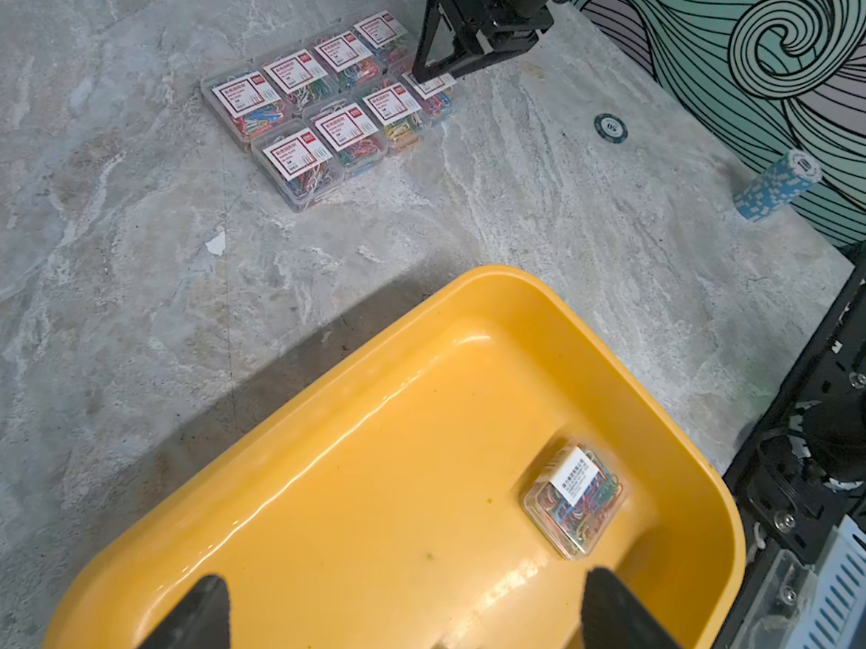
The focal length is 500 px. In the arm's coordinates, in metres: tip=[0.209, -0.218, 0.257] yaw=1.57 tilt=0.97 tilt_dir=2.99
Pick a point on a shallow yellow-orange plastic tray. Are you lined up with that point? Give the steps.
Shallow yellow-orange plastic tray: pixel (367, 534)
Spot straight below the gripper: (322, 587)
Offset right in the image ~ 0.027 m
Offset up in the image ~ 0.028 m
Image right, in the arm's axes = (cos(yaw), sin(yaw)) = (cos(1.57), sin(1.57)) = (0.001, 1.000)
Image up, in the arm's axes = (-sin(yaw), cos(yaw)) = (-1.000, 0.001)
Move = offset right * image right + offset up * image up = 0.027 * (0.001, 1.000) + 0.028 * (-1.000, 0.001) = (-0.028, 0.027) m
Goal = tip + move = (0.209, -0.218) + (-0.028, 0.027) = (0.181, -0.191) m
Distance to move = sqrt((-0.028)**2 + 0.027**2) = 0.039 m
Lined up (within 0.02 m)? 0.039 >= 0.02, so no
